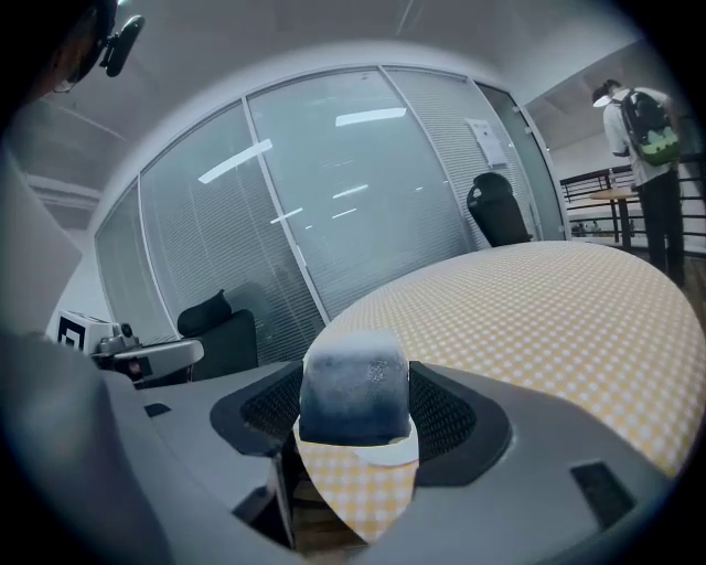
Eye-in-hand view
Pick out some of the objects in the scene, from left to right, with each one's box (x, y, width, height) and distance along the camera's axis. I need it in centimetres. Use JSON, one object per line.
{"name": "black office chair", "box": [178, 290, 80, 91], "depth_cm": 62.9}
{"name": "black office chair", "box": [467, 172, 65, 75], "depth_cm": 62.4}

